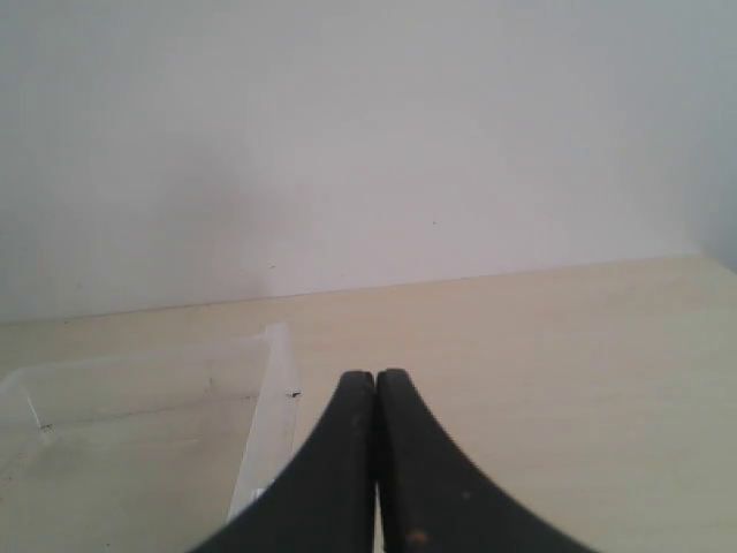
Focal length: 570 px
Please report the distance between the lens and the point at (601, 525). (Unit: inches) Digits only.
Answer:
14.0
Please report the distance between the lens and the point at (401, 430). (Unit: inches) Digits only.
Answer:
3.6
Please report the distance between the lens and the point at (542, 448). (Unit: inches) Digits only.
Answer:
16.7
